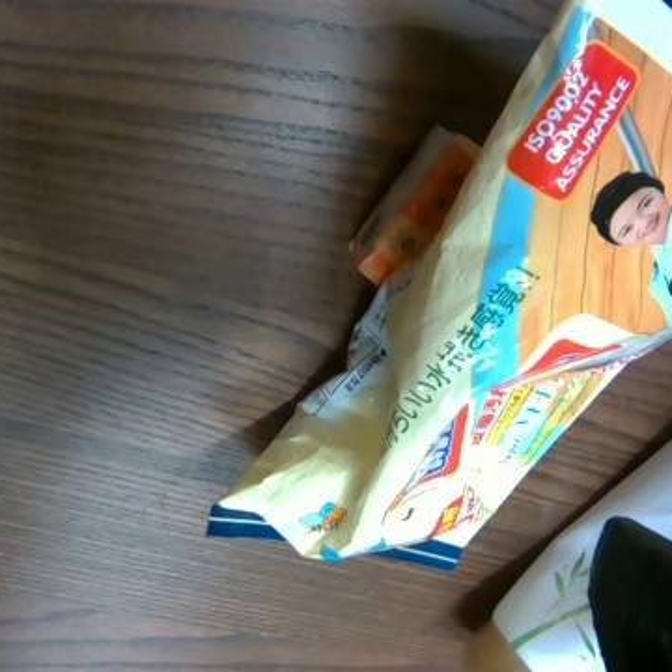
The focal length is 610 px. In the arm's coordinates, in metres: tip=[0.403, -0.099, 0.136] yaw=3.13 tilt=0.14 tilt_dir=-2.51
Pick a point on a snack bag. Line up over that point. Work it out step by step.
Snack bag: pixel (659, 193)
Spot straight below the gripper: (217, 289)
Gap right in the picture ≈ 0.100 m
Gap up in the picture ≈ 0.047 m
Picture right, in the arm's axes = (cos(yaw), sin(yaw)) = (cos(3.13), sin(3.13)) = (-1.000, 0.012)
Picture up, in the arm's axes = (-sin(yaw), cos(yaw)) = (-0.012, -1.000)
Move = gap right * picture right + gap up * picture up = 0.100 * (-1.000, 0.012) + 0.047 * (-0.012, -1.000) = (-0.101, -0.046) m
Goal = tip + move = (0.403, -0.099) + (-0.101, -0.046) = (0.302, -0.145) m
Length of the move = sqrt((-0.101)^2 + (-0.046)^2) = 0.111 m
Already lined up (within 0.02 m)? 0.111 >= 0.02, so no
